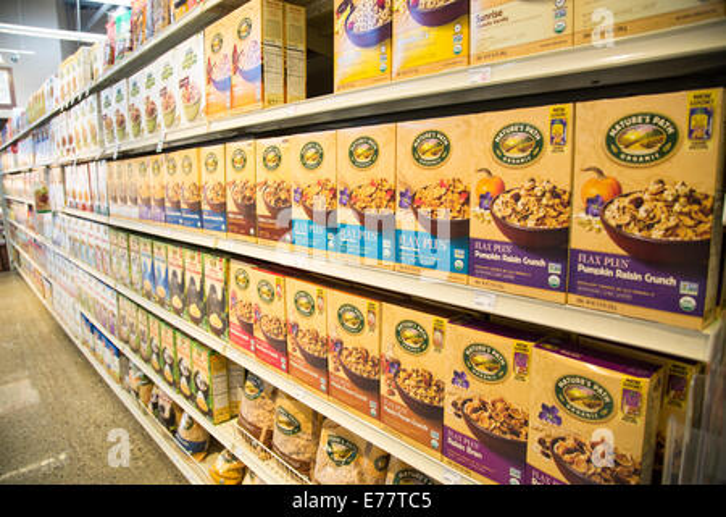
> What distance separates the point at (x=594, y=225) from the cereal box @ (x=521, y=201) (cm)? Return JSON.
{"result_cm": 9.6}
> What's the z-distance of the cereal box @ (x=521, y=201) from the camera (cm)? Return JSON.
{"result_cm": 67.3}
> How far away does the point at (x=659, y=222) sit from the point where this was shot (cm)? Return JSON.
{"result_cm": 57.3}
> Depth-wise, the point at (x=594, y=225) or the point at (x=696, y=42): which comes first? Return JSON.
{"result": "point at (x=696, y=42)"}
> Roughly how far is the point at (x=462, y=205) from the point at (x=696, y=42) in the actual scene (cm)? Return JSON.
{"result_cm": 33.0}
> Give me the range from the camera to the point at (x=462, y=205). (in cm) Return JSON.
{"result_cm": 74.6}
